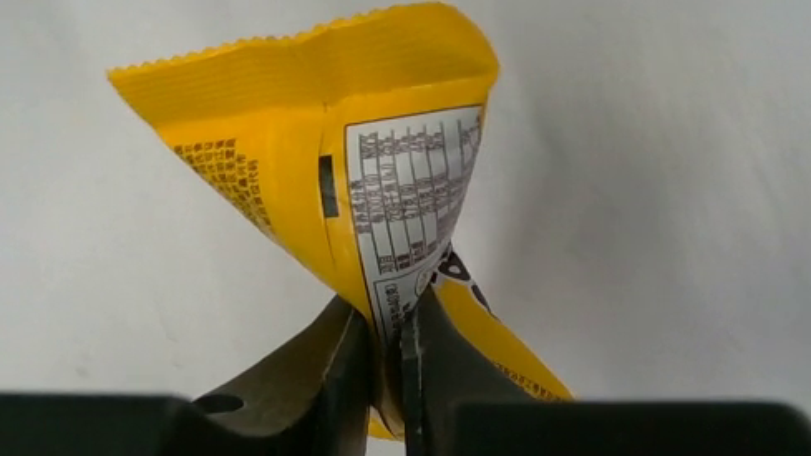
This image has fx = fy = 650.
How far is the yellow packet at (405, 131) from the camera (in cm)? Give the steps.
Physical size ≈ 4.8 cm
Opposite edges: (272, 239), (496, 60)
Size in the image = √((496 - 272)² + (239 - 60)²) = 287 px
Depth = focal length × physical size / size in the image = 650 × 4.8 / 287 = 10.9 cm
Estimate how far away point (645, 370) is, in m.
0.220
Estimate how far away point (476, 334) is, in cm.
12.9
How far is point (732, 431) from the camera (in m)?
0.033
